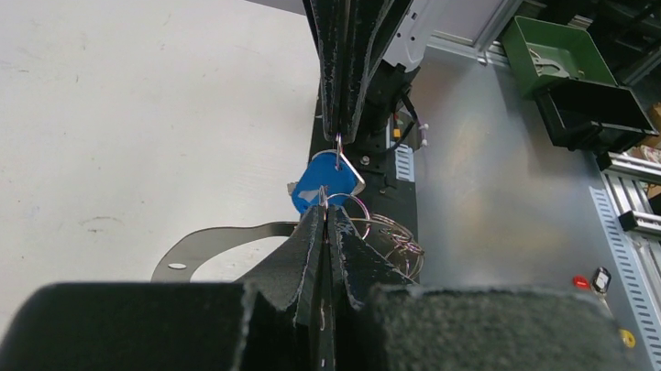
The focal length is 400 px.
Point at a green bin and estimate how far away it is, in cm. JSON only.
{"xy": [553, 54], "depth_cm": 89.2}
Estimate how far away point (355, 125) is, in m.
0.15
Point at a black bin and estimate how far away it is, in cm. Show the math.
Location: (607, 125)
Opposite edges: (540, 112), (649, 120)
Size in pixels = √((649 − 540)² + (120 − 112)²) = 109 px
Physical size ≈ 18.8 cm
Distance = focal length × physical size ÷ size in pixels = 400 × 18.8 ÷ 109 = 69.0 cm
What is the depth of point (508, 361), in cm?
3.0
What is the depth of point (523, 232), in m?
0.60
